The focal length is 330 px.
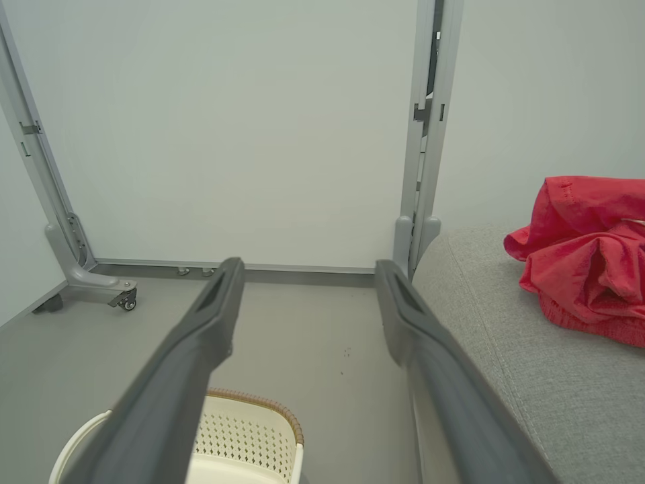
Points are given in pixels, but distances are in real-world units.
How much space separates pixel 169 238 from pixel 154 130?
12.15 inches

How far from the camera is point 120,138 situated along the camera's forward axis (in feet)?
2.647

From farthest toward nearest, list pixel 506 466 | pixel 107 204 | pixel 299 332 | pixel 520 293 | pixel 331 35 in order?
pixel 107 204, pixel 299 332, pixel 331 35, pixel 520 293, pixel 506 466

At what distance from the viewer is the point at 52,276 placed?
82.5cm

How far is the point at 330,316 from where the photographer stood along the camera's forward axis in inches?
33.56

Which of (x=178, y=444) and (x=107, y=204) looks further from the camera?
(x=107, y=204)

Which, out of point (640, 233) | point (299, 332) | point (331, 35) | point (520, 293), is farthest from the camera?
point (299, 332)

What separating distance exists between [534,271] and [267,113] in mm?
633

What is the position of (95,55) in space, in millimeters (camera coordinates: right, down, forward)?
(-535, -441, 717)

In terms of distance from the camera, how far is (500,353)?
12.70 inches

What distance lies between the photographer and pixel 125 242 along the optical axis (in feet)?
3.130

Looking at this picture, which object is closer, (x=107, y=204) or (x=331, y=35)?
(x=331, y=35)

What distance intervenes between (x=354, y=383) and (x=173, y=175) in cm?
67.6

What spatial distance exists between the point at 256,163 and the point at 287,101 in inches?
6.50

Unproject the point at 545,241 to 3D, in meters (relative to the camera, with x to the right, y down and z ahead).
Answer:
(0.226, 0.000, 0.348)

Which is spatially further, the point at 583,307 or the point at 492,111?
the point at 492,111

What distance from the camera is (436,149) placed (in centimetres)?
76.5

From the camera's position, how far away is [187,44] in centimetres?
69.9

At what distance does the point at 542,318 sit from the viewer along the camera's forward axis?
0.335 meters

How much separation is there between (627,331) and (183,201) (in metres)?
0.890

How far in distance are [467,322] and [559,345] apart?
0.295ft

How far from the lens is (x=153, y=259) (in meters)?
0.975

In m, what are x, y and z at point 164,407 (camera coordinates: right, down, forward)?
(-0.030, 0.032, 0.061)
